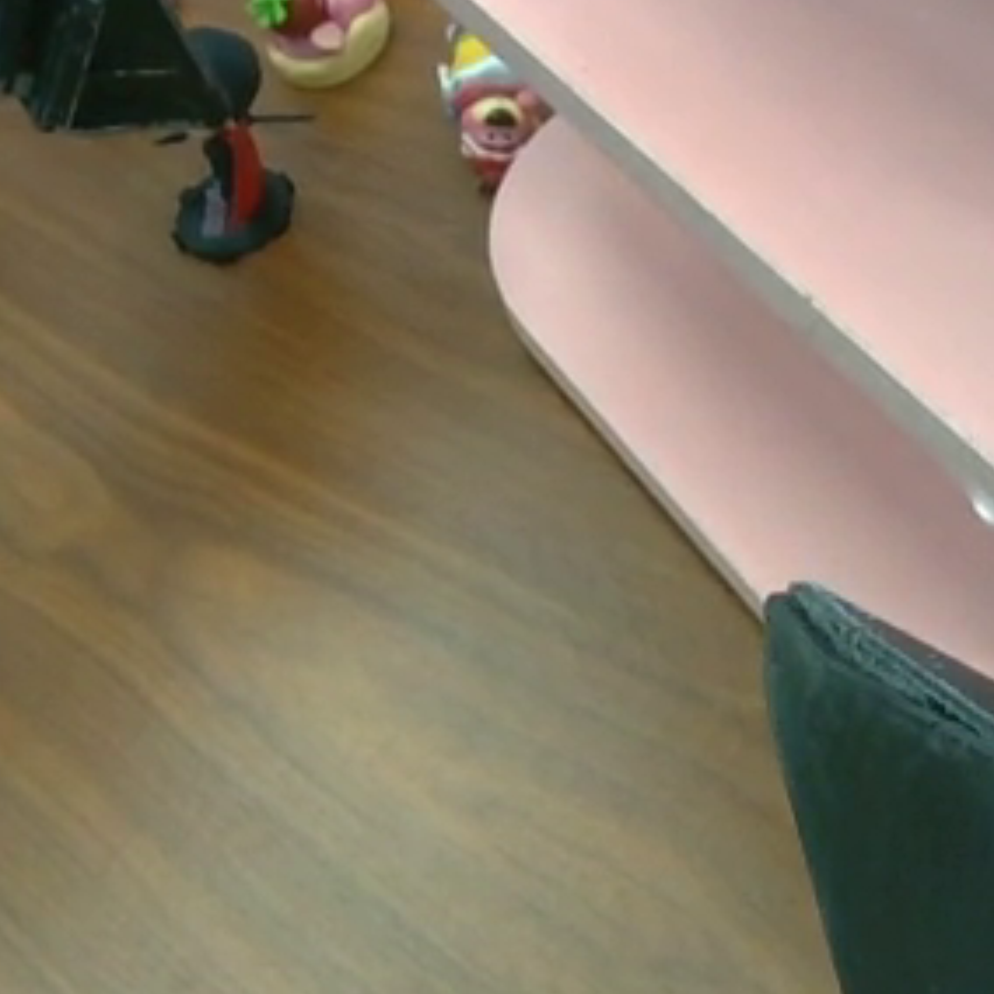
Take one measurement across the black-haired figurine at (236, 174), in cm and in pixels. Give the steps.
Real span ≈ 9.7 cm
Endpoints: (231, 262), (244, 41)
Span in the image = √((244 − 231)² + (262 − 41)²) = 221 px
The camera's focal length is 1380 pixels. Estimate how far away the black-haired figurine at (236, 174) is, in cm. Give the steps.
Distance = focal length × real span / span in the image = 1380 × 9.7 / 221 = 60.6 cm
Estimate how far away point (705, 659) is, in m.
0.441
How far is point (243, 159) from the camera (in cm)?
58.5
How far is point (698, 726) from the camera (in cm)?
42.9
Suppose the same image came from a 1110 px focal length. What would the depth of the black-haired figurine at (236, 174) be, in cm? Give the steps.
Distance = focal length × real span / span in the image = 1110 × 9.7 / 221 = 48.7 cm
